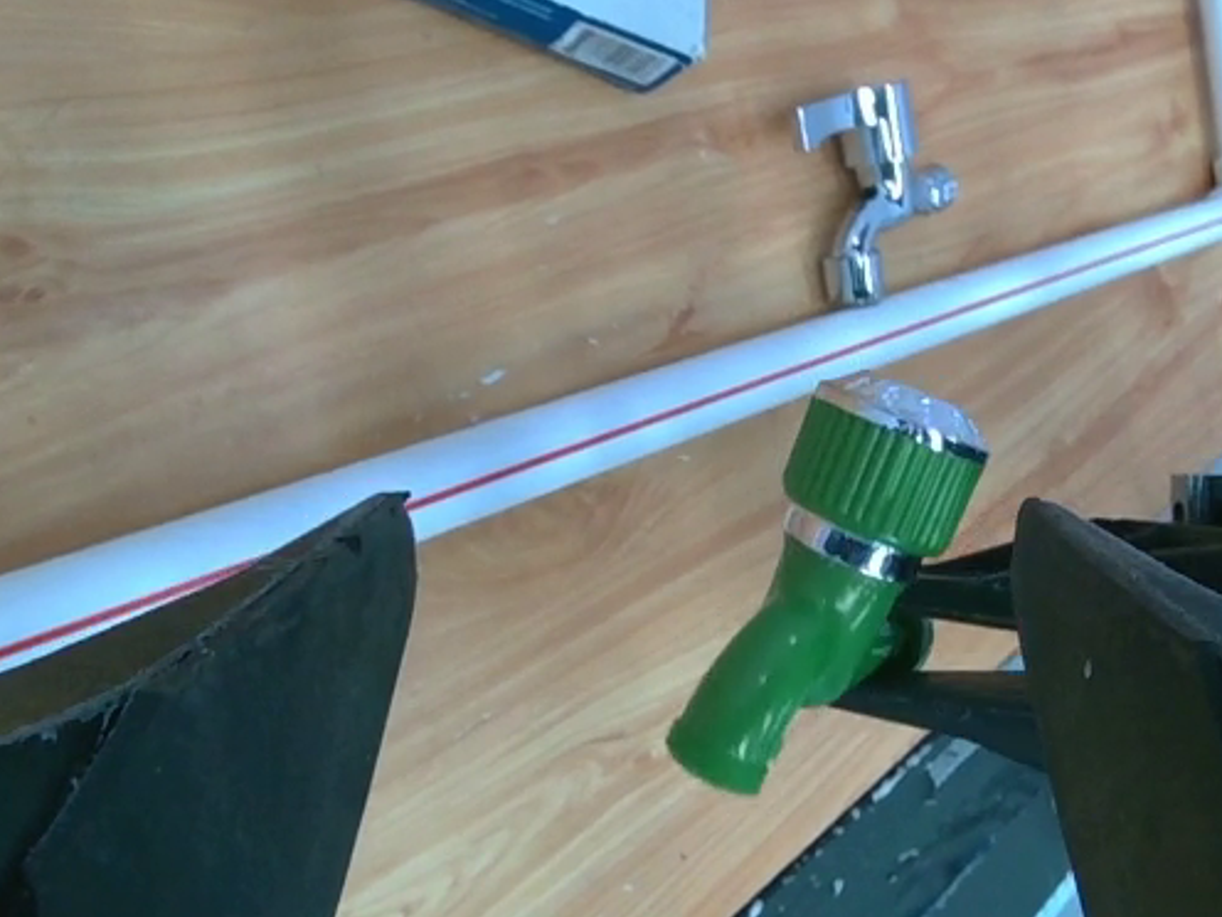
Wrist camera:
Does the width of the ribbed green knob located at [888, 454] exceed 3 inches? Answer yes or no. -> No.
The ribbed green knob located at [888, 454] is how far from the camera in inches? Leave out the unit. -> 8.2
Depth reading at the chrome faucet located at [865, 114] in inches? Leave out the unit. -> 15.8
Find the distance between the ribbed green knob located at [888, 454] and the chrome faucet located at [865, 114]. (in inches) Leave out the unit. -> 8.9
